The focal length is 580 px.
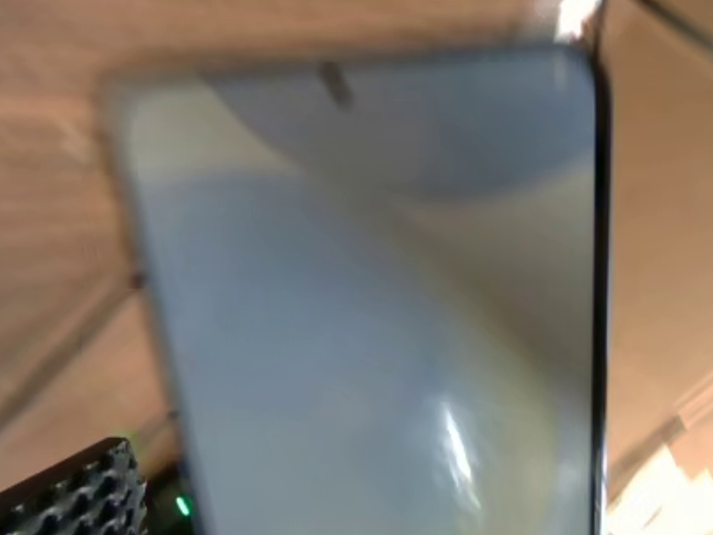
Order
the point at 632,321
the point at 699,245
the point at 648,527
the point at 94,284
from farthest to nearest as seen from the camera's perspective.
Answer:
1. the point at 648,527
2. the point at 632,321
3. the point at 699,245
4. the point at 94,284

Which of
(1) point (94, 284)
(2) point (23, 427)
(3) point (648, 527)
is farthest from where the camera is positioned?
(3) point (648, 527)

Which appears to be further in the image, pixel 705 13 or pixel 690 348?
pixel 690 348

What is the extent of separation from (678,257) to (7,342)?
2.603 ft

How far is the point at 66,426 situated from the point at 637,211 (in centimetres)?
73.3

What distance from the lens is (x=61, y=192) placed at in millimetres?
184

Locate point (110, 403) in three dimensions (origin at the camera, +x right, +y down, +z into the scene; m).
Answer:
(-0.131, 0.073, 0.326)

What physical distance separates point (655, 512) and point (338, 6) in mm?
945

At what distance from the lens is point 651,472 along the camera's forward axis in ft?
2.798

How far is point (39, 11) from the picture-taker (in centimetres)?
13.7

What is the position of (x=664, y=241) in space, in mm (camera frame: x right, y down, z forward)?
(434, -36, 766)

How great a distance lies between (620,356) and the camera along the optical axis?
0.831m

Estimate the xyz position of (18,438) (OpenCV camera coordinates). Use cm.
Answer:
(-15.1, 7.7, 27.7)

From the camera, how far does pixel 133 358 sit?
30.8 centimetres

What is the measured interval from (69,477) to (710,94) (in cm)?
83.5

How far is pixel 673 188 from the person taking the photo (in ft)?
2.443

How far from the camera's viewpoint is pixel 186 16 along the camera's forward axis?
0.555ft

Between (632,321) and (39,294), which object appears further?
(632,321)

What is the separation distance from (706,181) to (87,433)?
76.1 centimetres

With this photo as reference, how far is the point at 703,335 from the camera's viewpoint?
0.771m

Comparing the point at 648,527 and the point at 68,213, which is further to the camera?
the point at 648,527

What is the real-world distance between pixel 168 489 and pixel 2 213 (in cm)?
37.6

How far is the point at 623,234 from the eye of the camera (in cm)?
78.8
